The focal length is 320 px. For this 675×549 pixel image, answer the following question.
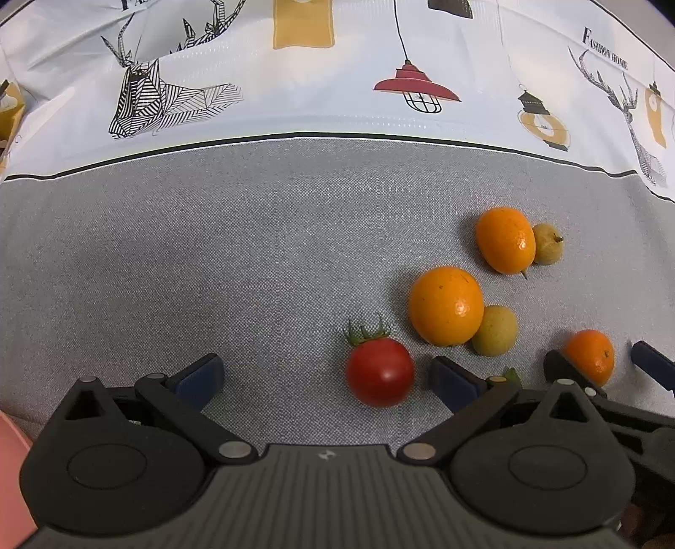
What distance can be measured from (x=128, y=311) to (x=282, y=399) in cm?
9.9

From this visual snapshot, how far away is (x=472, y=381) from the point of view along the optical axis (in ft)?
0.33

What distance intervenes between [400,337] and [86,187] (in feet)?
0.81

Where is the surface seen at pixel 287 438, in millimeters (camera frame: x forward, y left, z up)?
(131, 20, -72)

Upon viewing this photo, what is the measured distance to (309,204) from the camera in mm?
180

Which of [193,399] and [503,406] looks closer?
[503,406]

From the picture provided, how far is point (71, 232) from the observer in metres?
0.16

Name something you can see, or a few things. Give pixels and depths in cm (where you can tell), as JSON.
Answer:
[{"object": "small dull yellow-green fruit", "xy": [495, 330], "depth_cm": 14.1}, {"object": "grey woven cloth", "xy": [253, 262], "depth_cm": 16.5}, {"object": "short stem", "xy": [525, 274], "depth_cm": 16.2}, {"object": "glossy red cherry tomato", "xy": [379, 371], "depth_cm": 12.8}, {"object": "pink plate", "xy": [13, 473]}, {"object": "round smooth-skinned orange", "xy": [446, 318], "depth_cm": 13.4}]

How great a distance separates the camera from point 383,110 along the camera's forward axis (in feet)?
0.71

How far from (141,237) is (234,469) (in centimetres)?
16.3

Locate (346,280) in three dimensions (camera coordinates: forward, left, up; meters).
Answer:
(0.164, -0.009, 0.001)

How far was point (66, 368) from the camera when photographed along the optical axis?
0.13 m

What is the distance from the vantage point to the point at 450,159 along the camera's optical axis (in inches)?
7.96

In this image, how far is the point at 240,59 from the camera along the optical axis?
22.8cm

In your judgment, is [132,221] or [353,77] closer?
[132,221]

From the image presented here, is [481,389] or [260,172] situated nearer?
[481,389]

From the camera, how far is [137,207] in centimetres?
17.4

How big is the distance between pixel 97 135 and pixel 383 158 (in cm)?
24.5
